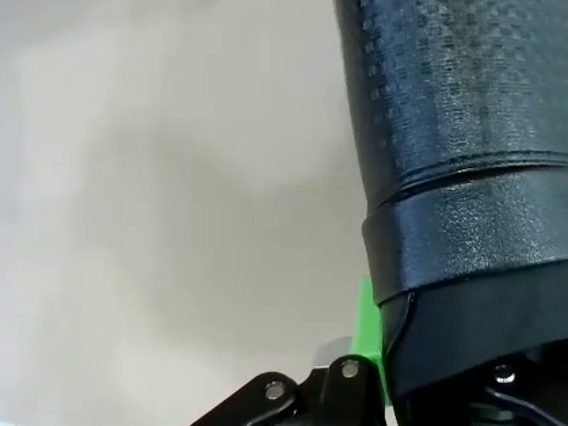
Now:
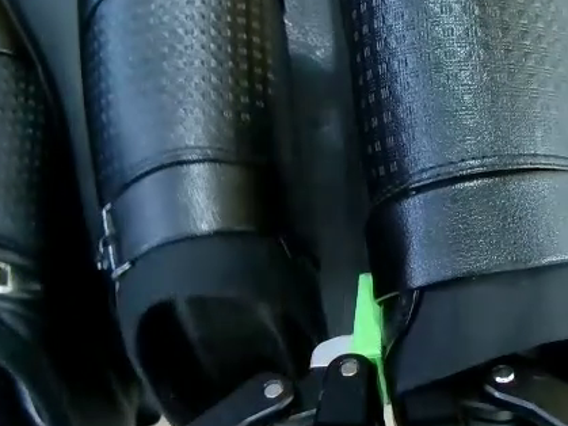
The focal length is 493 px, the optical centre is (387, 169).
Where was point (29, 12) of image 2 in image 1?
out of view
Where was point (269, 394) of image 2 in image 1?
on the gripper
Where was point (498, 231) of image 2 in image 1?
moved
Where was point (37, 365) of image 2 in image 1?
out of view
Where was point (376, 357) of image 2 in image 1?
on the gripper
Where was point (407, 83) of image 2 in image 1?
moved
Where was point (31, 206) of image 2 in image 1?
out of view
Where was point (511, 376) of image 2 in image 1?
on the gripper
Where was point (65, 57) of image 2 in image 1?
out of view
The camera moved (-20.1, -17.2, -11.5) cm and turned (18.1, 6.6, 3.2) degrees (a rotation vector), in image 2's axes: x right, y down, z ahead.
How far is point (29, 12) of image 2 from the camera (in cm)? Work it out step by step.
Same point in image 1: out of view, so can't triangulate
Depth by eye ~ 17.2 cm
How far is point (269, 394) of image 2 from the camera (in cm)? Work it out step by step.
Same point in image 1: it moves with the camera, so can't triangulate
Depth by eye ~ 9.7 cm
